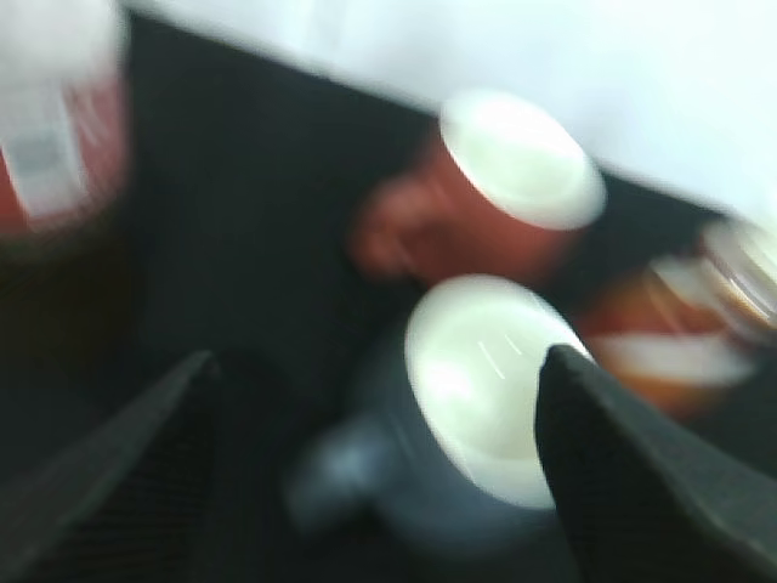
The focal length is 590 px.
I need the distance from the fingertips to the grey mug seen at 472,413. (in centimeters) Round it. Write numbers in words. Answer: seven centimetres
